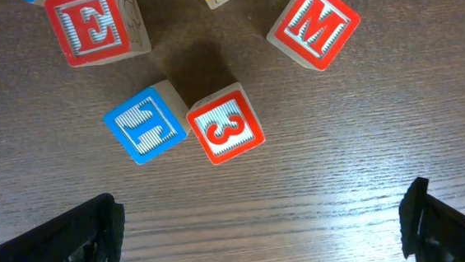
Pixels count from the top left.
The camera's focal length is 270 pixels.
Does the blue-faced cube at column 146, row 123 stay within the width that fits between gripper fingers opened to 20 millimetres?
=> No.
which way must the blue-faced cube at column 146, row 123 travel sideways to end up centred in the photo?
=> Right.
